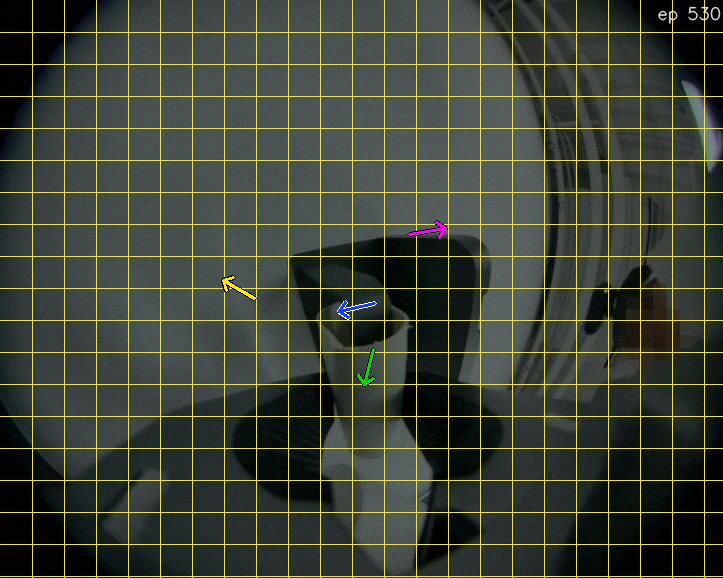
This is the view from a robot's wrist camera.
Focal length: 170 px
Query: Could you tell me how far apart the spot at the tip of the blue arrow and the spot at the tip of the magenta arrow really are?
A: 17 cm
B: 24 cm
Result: A: 17 cm
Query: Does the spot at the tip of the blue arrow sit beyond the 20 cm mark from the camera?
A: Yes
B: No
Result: B: No
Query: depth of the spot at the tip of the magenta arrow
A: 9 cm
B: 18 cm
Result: B: 18 cm
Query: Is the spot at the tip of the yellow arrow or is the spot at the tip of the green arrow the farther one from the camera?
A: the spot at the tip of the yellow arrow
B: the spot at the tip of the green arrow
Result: A: the spot at the tip of the yellow arrow
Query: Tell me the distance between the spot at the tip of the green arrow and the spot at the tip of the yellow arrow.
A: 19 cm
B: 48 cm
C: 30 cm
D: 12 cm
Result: D: 12 cm
